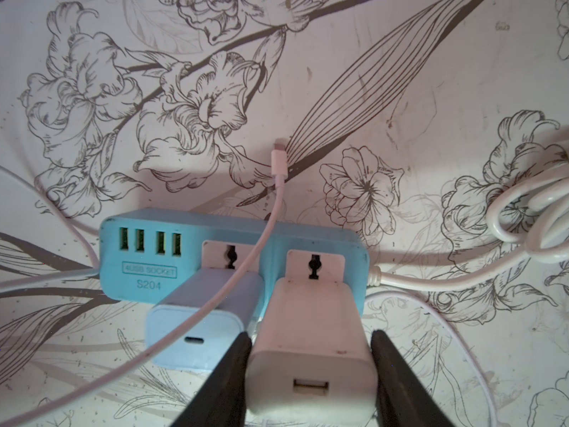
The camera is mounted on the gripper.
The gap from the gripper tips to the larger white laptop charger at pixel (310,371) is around 1.8 cm.
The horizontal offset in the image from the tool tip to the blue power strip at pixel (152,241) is 9.4 cm left.
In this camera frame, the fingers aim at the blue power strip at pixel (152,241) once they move up.
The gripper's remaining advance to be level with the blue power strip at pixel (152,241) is 5.4 cm.
